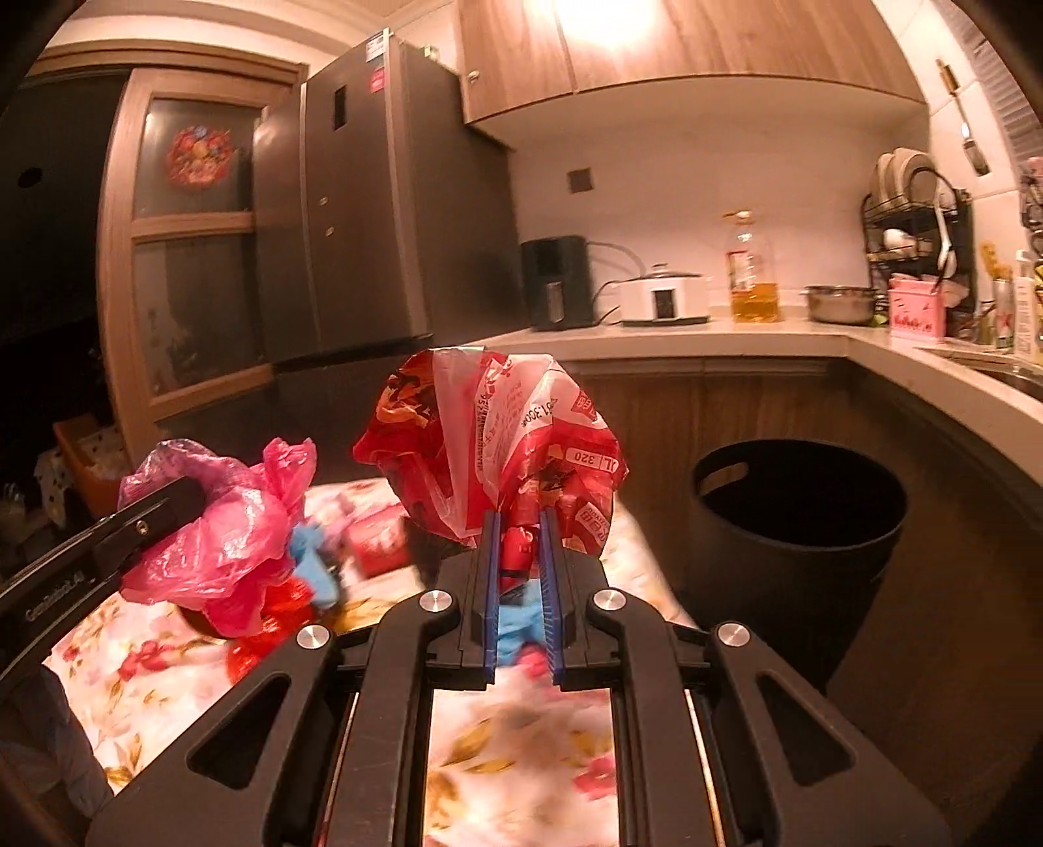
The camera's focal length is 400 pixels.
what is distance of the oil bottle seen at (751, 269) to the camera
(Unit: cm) The camera is 95.2 centimetres from the oil bottle seen at (751, 269).
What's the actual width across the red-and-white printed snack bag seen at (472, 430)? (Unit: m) Close to 0.053 metres.
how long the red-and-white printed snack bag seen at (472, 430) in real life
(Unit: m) Around 0.093 metres, longest side.
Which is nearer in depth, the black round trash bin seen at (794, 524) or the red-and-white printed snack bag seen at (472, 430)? It's the red-and-white printed snack bag.
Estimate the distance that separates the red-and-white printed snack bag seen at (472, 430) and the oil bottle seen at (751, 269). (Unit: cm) Looks like 115.8 centimetres.
